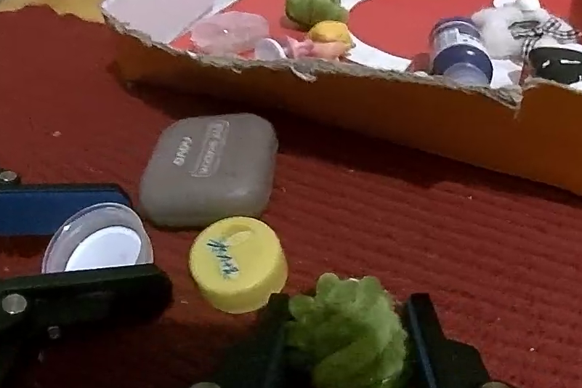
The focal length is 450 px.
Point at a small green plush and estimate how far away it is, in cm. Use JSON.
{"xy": [347, 334], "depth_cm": 9.9}
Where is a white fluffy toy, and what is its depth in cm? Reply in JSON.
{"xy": [516, 26], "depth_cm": 21.7}
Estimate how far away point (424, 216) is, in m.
0.152
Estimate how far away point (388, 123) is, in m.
0.160
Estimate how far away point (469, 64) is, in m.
0.176
